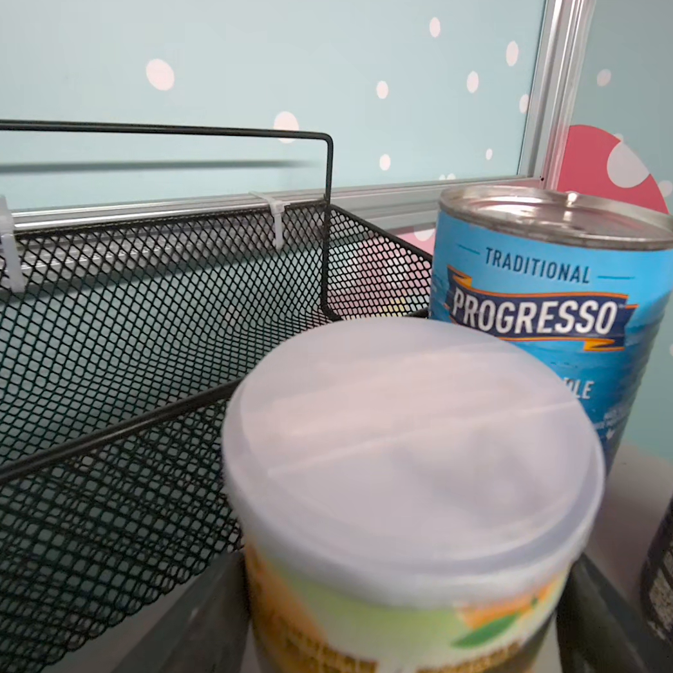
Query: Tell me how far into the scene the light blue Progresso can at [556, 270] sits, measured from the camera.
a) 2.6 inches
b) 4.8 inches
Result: b
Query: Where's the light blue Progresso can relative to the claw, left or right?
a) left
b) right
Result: b
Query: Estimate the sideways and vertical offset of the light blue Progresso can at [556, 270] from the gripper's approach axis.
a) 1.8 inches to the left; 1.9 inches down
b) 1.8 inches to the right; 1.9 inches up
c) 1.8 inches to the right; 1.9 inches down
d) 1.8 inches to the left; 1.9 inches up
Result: b
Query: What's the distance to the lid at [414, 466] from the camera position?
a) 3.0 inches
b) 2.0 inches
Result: a
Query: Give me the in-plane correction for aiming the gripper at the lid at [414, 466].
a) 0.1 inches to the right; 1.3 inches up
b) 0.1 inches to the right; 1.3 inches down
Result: a
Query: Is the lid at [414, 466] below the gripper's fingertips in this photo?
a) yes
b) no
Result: b
